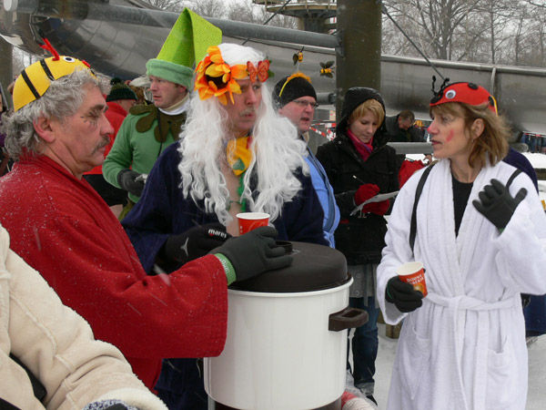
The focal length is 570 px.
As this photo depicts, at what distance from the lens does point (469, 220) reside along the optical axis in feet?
7.77

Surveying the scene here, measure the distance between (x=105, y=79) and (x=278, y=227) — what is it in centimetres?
86

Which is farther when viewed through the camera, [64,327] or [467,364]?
[467,364]

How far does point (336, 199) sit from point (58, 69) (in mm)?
2202

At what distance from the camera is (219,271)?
1.52m

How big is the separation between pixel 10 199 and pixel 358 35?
360cm

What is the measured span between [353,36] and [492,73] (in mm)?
2827

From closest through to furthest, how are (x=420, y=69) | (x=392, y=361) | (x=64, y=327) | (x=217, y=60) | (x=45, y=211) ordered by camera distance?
(x=64, y=327) < (x=45, y=211) < (x=217, y=60) < (x=392, y=361) < (x=420, y=69)

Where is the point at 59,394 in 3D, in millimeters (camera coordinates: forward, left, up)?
(1084, 406, -361)

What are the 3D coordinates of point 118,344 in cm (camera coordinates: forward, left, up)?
(145, 39, -36)

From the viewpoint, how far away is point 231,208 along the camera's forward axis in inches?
89.3

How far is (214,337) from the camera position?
147cm

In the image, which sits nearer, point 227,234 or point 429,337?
point 227,234

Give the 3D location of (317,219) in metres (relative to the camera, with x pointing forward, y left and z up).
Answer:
(2.33, -0.18, -0.06)

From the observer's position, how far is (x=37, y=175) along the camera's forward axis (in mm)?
1538

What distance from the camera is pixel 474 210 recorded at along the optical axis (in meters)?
2.37

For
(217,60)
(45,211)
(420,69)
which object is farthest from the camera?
(420,69)

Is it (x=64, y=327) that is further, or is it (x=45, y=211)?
(x=45, y=211)

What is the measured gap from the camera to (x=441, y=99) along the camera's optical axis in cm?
250

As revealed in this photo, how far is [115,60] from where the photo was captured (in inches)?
236

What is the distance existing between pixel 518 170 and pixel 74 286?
187 cm

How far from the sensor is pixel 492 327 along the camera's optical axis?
7.59 ft

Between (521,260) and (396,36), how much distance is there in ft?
57.5
